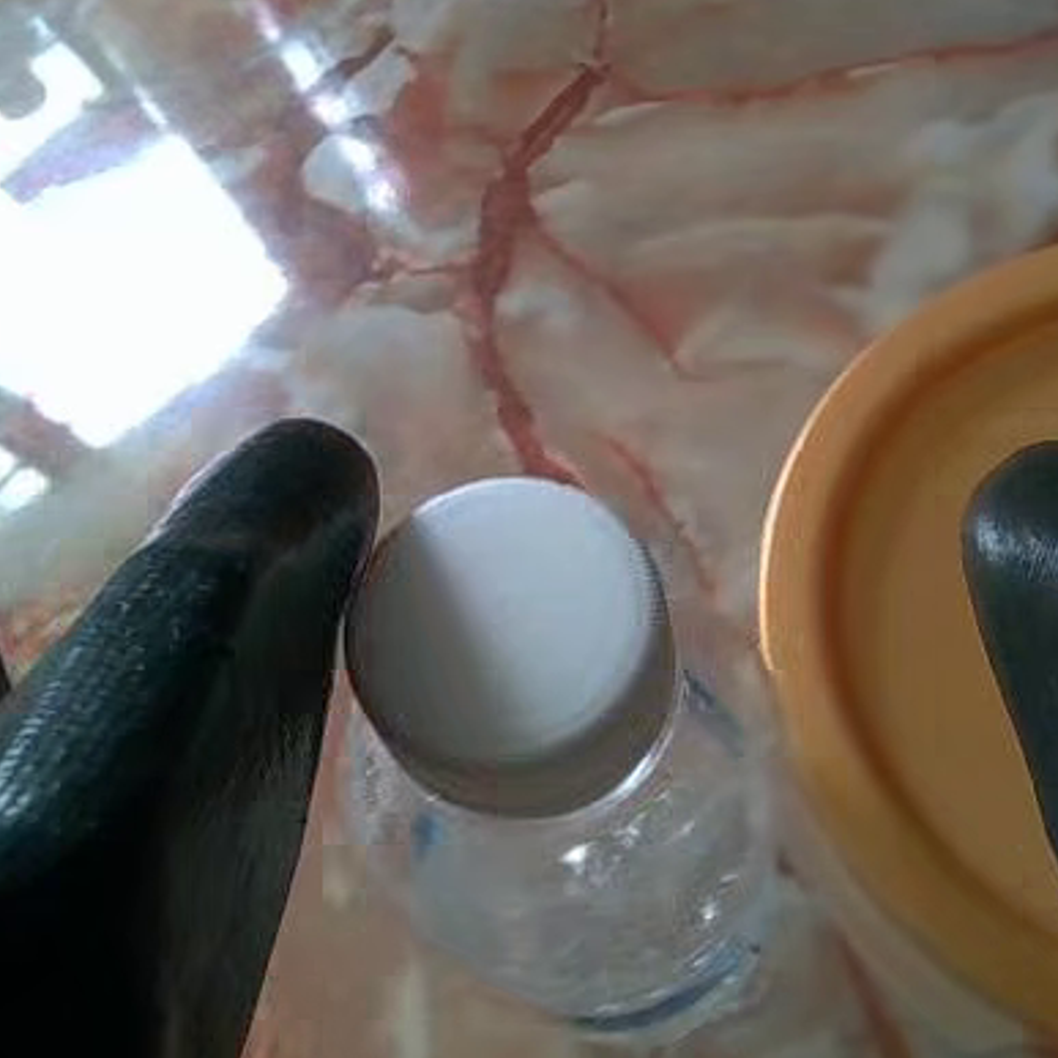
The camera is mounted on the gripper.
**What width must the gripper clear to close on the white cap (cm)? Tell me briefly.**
Something like 2.8 cm.

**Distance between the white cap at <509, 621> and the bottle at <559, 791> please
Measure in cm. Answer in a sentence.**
That's roughly 1.5 cm.

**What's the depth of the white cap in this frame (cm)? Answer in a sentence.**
Its depth is about 9.6 cm.

